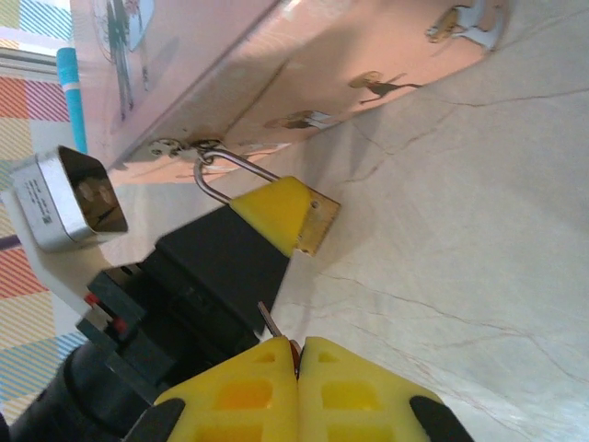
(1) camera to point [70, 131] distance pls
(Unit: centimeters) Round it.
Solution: 77 cm
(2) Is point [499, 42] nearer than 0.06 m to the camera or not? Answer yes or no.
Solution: no
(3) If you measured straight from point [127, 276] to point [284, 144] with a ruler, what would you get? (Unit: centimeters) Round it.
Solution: 11 cm
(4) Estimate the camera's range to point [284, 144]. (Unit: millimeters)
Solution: 205 mm
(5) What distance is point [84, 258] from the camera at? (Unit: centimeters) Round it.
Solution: 17 cm
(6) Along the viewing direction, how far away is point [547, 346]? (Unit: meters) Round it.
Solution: 0.12 m
